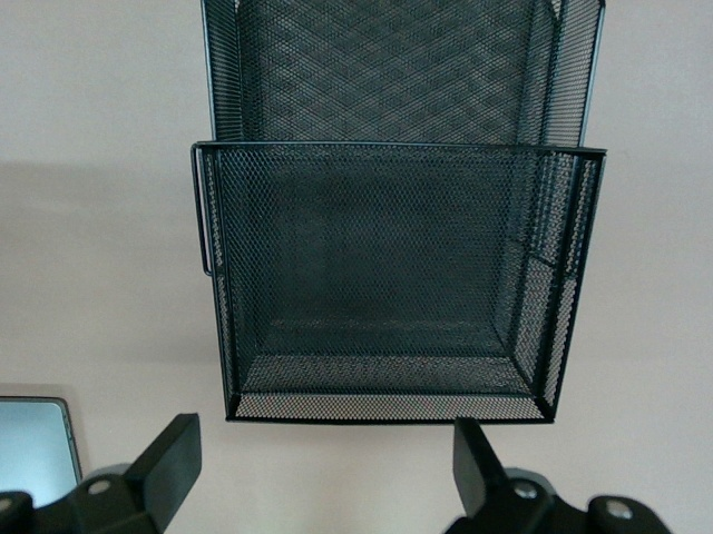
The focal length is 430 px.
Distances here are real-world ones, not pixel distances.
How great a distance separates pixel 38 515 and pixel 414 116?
1.229 feet

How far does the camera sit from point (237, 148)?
0.271 meters

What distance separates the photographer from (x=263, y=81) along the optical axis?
1.253 ft

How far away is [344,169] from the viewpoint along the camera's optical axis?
1.334 feet

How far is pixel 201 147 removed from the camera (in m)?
0.257

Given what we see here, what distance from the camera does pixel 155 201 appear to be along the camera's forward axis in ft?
1.363

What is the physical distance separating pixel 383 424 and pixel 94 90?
38.1 cm

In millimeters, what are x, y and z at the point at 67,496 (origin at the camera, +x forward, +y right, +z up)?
(103, -70, -55)

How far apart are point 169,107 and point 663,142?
18.25 inches

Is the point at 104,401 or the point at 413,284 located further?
the point at 104,401

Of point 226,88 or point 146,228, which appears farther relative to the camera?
point 146,228

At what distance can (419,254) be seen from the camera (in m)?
0.433

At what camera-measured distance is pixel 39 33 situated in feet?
1.208

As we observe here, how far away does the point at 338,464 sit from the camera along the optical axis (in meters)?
0.520

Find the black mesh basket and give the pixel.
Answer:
[390,279]

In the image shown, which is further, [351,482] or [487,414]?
[351,482]

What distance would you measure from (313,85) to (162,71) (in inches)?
5.31

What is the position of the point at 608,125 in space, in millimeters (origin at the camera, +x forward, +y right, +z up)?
(401, 234, 135)
